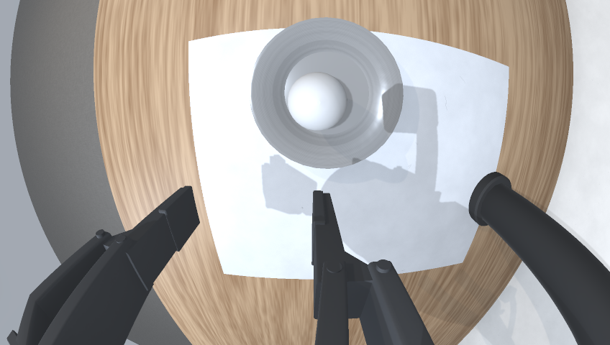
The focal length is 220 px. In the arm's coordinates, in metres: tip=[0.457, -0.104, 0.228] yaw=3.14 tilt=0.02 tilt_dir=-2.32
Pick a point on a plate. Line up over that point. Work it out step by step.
Plate: pixel (354, 71)
Where the gripper would land: (279, 148)
Error right in the image ~ 0.080 m
Error up in the image ~ 0.085 m
Image right, in the arm's axes = (cos(yaw), sin(yaw)) = (cos(3.14), sin(3.14)) = (-1.000, 0.002)
Image up, in the arm's axes = (-sin(yaw), cos(yaw)) = (-0.002, -1.000)
Move = error right * image right + error up * image up = 0.080 * (-1.000, 0.002) + 0.085 * (-0.002, -1.000) = (-0.080, -0.085) m
Target = tip + move = (0.457, -0.104) + (-0.080, -0.085) = (0.377, -0.189) m
Length of the move = sqrt((-0.080)**2 + (-0.085)**2) = 0.117 m
Lined up before moving (within 0.02 m)? 0.117 >= 0.02, so no
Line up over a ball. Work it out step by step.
Ball: pixel (317, 100)
Where the gripper would land: (279, 148)
Error right in the image ~ 0.038 m
Error up in the image ~ 0.053 m
Image right, in the arm's axes = (cos(yaw), sin(yaw)) = (cos(3.14), sin(3.14)) = (-1.000, 0.002)
Image up, in the arm's axes = (-sin(yaw), cos(yaw)) = (-0.002, -1.000)
Move = error right * image right + error up * image up = 0.038 * (-1.000, 0.002) + 0.053 * (-0.002, -1.000) = (-0.038, -0.053) m
Target = tip + move = (0.457, -0.104) + (-0.038, -0.053) = (0.419, -0.157) m
Length of the move = sqrt((-0.038)**2 + (-0.053)**2) = 0.065 m
Lined up before moving (within 0.02 m)? 0.065 >= 0.02, so no
